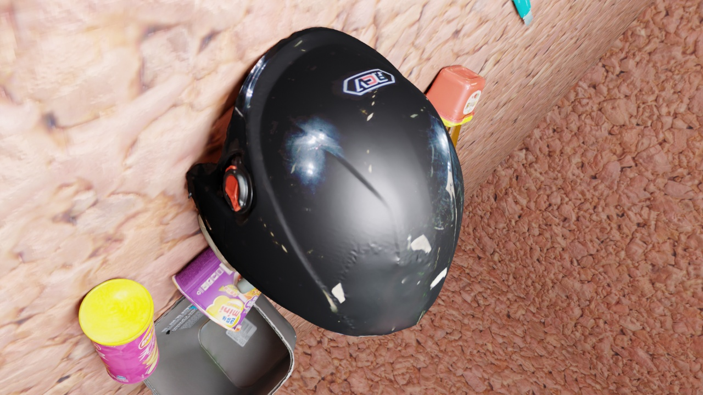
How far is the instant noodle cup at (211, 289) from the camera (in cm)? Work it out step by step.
Endpoints: (178, 272), (240, 328)
True size ≈ 11.1 cm
Apparent size = √((240 − 178)² + (328 − 272)²) = 84 px
Focal length ≈ 500 px
Distance from the camera = focal length × true size / apparent size = 500 × 11.1 / 84 = 66.1 cm
